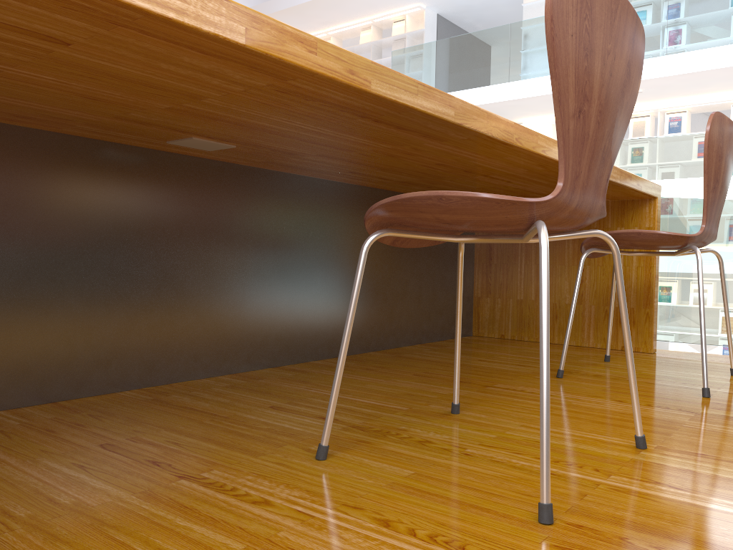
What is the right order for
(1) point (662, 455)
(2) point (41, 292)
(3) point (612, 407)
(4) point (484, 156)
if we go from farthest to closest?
1. (4) point (484, 156)
2. (3) point (612, 407)
3. (2) point (41, 292)
4. (1) point (662, 455)

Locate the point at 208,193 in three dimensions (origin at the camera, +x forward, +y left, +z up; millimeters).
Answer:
(1608, 400, 206)

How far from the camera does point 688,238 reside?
1599 mm

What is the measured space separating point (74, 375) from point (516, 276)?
176 centimetres

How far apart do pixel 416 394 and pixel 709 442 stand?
23.7 inches

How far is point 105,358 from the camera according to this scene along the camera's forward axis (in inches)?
55.2

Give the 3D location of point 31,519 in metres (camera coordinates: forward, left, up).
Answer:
(0.73, 0.39, -0.28)

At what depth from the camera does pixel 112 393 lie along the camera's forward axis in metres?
1.41

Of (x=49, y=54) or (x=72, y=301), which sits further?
(x=72, y=301)

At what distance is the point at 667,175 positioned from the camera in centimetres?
236

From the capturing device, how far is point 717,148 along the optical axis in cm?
157

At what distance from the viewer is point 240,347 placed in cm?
170

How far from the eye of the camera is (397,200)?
2.98ft

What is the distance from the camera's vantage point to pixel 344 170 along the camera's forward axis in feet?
5.73

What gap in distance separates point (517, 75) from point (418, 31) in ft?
9.12

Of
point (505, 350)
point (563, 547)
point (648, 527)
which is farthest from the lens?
point (505, 350)

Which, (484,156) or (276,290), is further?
(276,290)

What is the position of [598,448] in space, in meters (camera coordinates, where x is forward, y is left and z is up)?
(1.07, -0.39, -0.29)

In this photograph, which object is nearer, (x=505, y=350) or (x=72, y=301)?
(x=72, y=301)

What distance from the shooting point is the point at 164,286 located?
1.51m

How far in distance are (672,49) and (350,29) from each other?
18.9 feet

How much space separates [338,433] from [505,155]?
748mm

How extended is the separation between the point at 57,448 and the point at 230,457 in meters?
0.28
